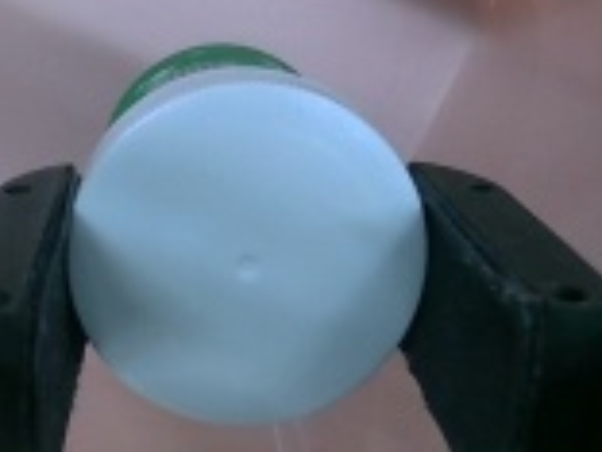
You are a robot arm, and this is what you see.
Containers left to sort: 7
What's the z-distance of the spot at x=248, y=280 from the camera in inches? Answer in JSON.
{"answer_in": 3.6}
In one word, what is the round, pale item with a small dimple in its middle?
Lid
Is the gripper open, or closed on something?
Closed on something
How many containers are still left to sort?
7 containers
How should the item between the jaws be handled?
Keep a steady, gentle grip so it doesn't slip or get squashed.
